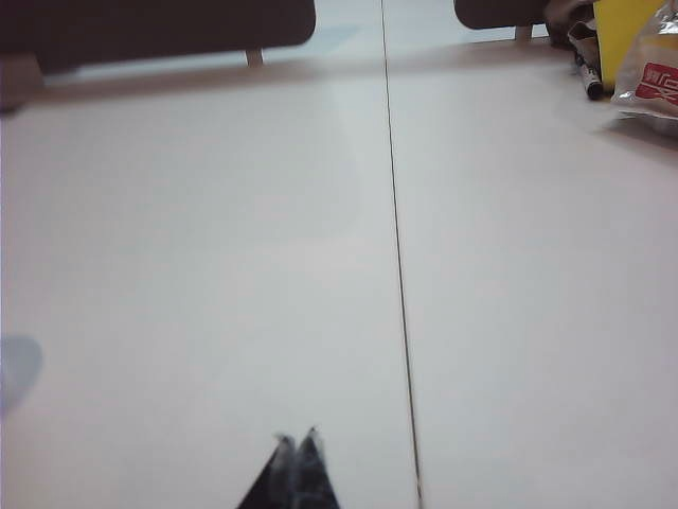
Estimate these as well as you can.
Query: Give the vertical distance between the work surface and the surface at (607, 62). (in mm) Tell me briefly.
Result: Measured up from the work surface, the surface at (607, 62) is at 32 mm.
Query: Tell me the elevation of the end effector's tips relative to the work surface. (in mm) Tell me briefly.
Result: The tool tip's height over the work surface is 122 mm.
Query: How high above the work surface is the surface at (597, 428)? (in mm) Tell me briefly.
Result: Measured up from the work surface, the surface at (597, 428) is at 0 mm.
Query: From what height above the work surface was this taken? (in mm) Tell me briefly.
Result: The lens's height over the work surface is 208 mm.
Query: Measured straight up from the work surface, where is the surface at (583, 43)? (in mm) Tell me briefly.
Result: The surface at (583, 43) is 33 mm above the work surface.
